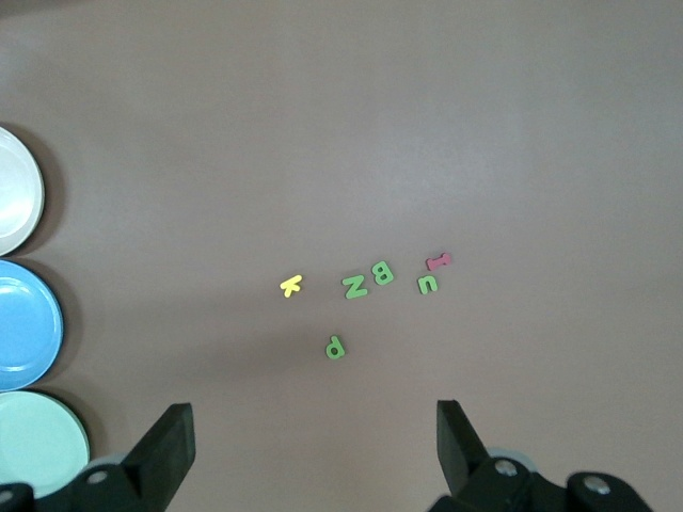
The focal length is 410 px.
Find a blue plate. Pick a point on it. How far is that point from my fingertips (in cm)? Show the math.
Where the fingertips would meet: at (316, 408), depth ≈ 16.4 cm
Blue plate: at (32, 325), depth ≈ 61.7 cm
Ahead = object depth − fingertip depth = 61.7 − 16.4 = 45.3 cm
Right of the fingertips ≈ -45.9 cm
Down from the fingertips ≈ 4.3 cm
Distance = √(ahead² + right² + down²) = √(45.3² + (-45.9)² + 4.3²) = 64.6 cm
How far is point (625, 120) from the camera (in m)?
0.558
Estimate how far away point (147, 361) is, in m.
0.620
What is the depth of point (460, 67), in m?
0.561
